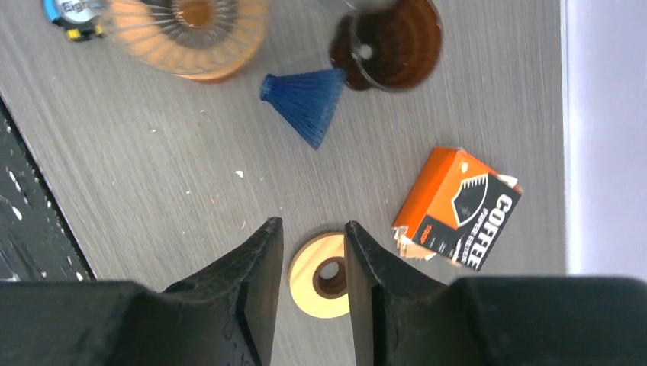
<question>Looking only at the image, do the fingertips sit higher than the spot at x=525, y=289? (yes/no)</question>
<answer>Yes.</answer>
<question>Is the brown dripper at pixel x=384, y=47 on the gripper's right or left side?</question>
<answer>Right.</answer>
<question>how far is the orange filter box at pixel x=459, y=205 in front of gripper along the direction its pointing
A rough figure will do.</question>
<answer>7 in.</answer>
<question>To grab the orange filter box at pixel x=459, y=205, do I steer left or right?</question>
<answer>Right.</answer>
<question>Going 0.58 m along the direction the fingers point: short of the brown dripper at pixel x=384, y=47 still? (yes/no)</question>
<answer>No.</answer>
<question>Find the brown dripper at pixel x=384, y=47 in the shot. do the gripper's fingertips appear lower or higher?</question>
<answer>Lower.</answer>
